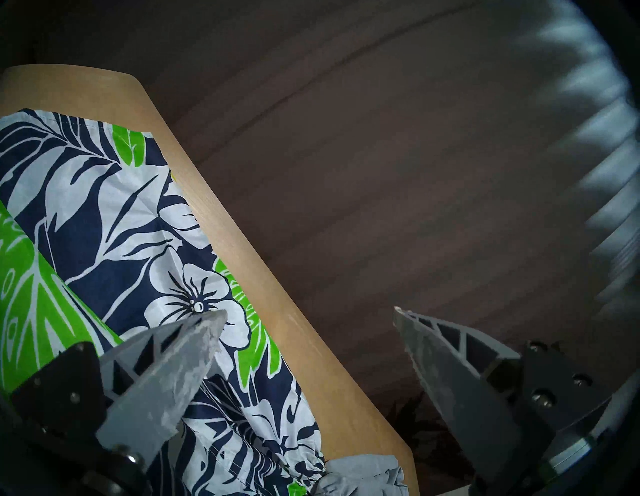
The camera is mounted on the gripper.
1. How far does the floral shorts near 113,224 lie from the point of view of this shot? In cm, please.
19.6 centimeters
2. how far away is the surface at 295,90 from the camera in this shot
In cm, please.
76.5 centimeters
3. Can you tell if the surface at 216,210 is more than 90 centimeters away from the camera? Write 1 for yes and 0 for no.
0
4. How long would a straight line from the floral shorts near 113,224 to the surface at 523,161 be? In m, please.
1.212 meters
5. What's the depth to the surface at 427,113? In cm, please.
78.2 centimeters
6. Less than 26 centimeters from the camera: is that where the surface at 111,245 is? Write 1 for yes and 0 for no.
1
